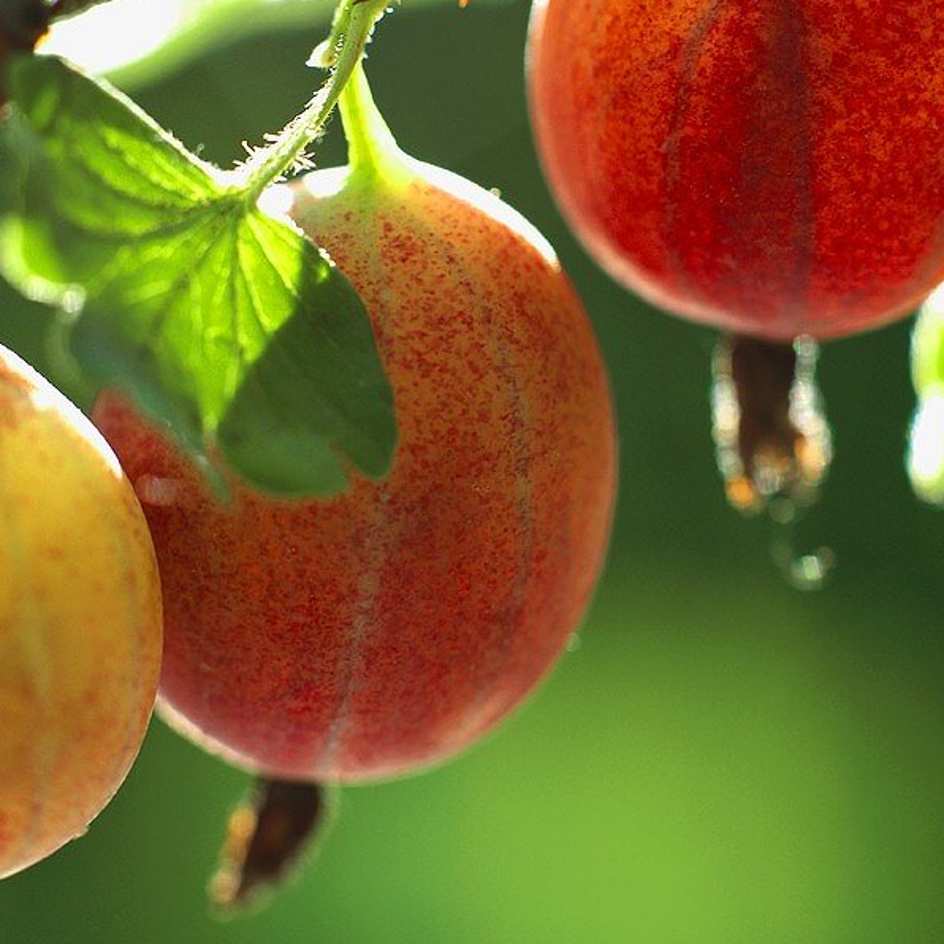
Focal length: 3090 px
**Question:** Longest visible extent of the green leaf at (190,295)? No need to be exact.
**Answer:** Roughly 17 mm

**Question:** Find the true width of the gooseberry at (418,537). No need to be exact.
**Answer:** Roughly 18 mm

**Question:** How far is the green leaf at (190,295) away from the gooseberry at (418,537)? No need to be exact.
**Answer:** Roughly 14 mm

